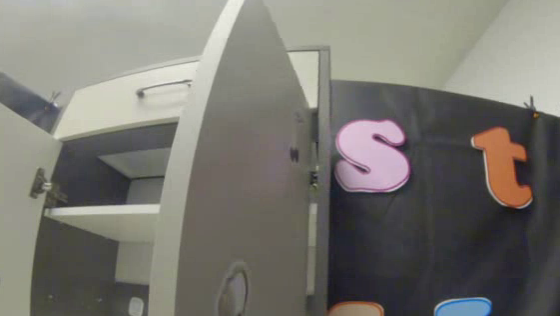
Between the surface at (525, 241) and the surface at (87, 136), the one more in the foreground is the surface at (87, 136).
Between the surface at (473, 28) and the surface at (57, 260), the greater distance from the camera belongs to the surface at (473, 28).
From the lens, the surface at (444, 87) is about 83.8 in away.
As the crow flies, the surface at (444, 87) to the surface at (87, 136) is 90.2 in.
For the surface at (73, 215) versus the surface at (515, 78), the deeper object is the surface at (515, 78).
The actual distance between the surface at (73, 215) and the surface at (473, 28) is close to 86.6 in.
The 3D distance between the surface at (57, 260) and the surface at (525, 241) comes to 42.6 in.
